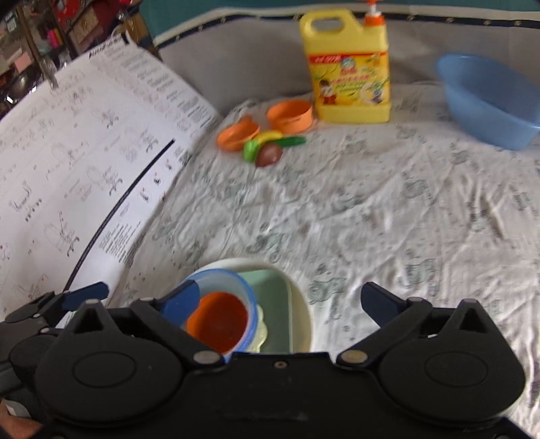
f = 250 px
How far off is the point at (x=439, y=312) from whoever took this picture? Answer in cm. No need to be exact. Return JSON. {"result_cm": 8}
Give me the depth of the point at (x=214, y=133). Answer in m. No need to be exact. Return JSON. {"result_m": 0.57}
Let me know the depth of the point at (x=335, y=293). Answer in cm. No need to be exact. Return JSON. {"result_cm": 26}
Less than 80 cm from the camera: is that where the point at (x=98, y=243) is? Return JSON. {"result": true}
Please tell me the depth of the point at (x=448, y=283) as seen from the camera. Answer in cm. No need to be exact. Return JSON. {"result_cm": 23}
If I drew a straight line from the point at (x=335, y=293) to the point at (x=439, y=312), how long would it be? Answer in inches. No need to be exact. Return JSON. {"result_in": 7}
